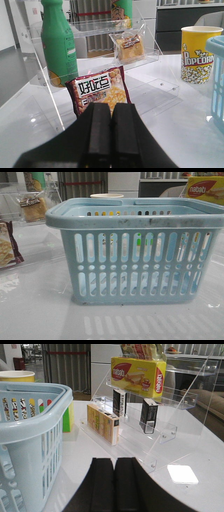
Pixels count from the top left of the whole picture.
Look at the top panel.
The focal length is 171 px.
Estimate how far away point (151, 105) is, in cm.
47.6
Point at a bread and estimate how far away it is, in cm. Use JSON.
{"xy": [129, 47], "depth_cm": 46.7}
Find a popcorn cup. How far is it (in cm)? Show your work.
Location: (197, 54)
Edges: (201, 83), (202, 26)
Span in pixels = sqrt((202 - 201)^2 + (83 - 26)^2) = 57 px
Actual span ≈ 19.4 cm
Depth = focal length * actual span / span in pixels = 171 * 19.4 / 57 = 58.2 cm
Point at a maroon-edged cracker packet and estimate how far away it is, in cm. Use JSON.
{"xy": [99, 89], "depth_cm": 36.9}
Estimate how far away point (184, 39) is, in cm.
55.2
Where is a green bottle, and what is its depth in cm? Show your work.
Location: (57, 42)
Edges: (42, 45), (74, 39)
Span in pixels = sqrt((74 - 42)^2 + (45 - 39)^2) = 33 px
Actual span ≈ 6.4 cm
Depth = focal length * actual span / span in pixels = 171 * 6.4 / 33 = 33.2 cm
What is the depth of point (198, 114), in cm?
43.0
